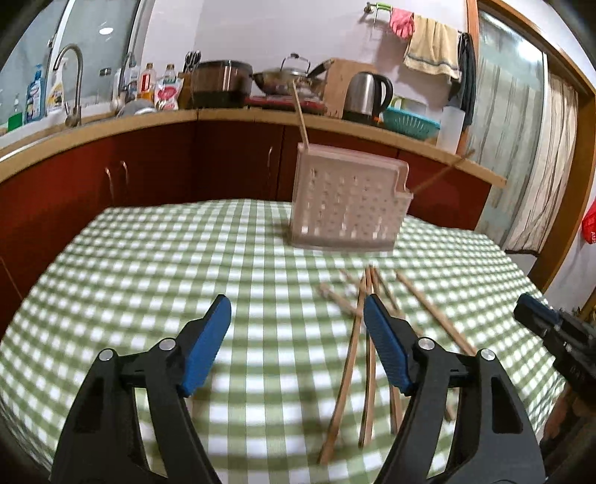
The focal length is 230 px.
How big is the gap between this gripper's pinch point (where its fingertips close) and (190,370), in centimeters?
7.6

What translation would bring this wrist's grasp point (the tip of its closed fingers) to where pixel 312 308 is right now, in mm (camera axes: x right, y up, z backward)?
(16, -41, -119)

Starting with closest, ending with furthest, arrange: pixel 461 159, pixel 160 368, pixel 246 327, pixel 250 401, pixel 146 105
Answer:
pixel 160 368 < pixel 250 401 < pixel 246 327 < pixel 461 159 < pixel 146 105

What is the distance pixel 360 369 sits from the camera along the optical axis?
0.608 ft

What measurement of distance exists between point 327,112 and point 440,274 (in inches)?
38.67

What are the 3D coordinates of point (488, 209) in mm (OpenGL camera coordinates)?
(1389, 231, -1242)

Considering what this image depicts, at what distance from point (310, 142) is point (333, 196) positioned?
0.45 meters

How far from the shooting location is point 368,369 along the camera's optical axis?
183 millimetres

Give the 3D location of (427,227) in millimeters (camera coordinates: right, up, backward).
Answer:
(314, 32, -494)

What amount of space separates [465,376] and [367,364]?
149 millimetres

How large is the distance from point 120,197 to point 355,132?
70.8 centimetres

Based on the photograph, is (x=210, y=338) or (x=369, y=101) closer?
(x=210, y=338)

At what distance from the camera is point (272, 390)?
16.0cm

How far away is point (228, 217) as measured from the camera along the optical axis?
0.40 m

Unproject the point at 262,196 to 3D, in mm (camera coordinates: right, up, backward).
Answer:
(-131, 159, -815)

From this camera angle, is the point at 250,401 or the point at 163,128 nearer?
the point at 250,401

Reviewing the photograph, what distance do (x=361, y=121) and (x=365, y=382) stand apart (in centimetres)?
85.1

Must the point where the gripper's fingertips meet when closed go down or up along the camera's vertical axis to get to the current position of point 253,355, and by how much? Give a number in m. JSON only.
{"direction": "down", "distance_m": 0.070}

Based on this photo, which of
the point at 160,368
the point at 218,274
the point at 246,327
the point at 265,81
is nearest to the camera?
the point at 160,368

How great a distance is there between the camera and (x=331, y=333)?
0.731 ft

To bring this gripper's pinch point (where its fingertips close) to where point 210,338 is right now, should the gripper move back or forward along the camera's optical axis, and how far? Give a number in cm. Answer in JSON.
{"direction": "back", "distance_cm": 4.2}

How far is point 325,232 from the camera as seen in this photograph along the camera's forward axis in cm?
33.4

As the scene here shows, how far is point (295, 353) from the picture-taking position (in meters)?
0.20

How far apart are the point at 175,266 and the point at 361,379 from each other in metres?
0.26

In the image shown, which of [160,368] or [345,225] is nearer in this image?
[160,368]

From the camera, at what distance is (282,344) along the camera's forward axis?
20.4 cm

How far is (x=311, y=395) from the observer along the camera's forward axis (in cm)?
16.0
